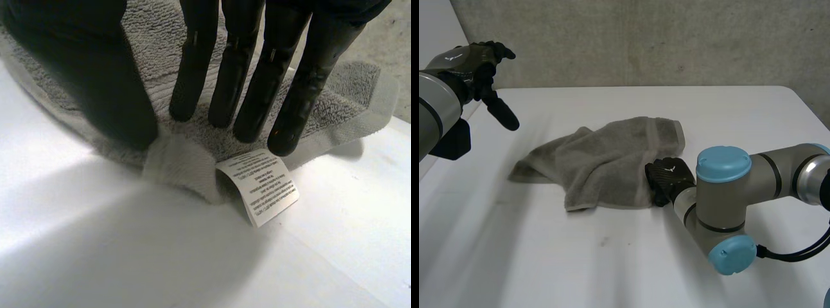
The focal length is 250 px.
Prompt: I want to know how far point (407, 93) is from the camera. (in mm) Digits only.
Response: 502

Prompt: Any idea how far point (398, 130) is from point (407, 93)? (in mm) Digits only.
Response: 110

Prompt: How far is point (398, 130) from where the picture was taken? (in mm) Digits only.
Response: 452

Prompt: what depth is point (400, 76) at
(in mm) Digits only.
Response: 502

